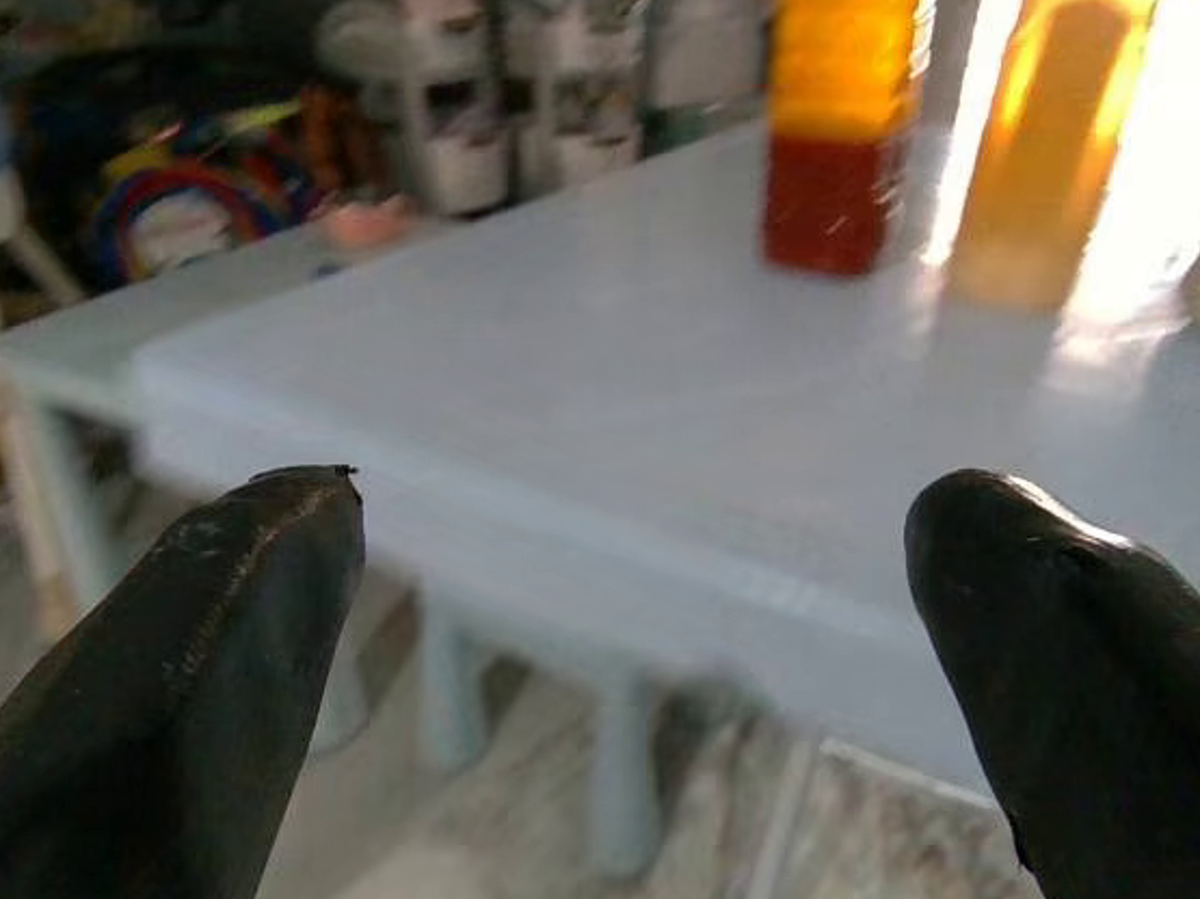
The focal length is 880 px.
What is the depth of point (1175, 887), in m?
0.06
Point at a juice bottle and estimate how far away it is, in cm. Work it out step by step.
Location: (840, 98)
Endpoints: (768, 100), (902, 113)
Size in the image = √((902 − 768)² + (113 − 100)²) = 135 px
Physical size ≈ 5.7 cm
Distance = focal length × physical size / size in the image = 880 × 5.7 / 135 = 37.2 cm
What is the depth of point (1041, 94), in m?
0.33
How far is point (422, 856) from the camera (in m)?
0.95
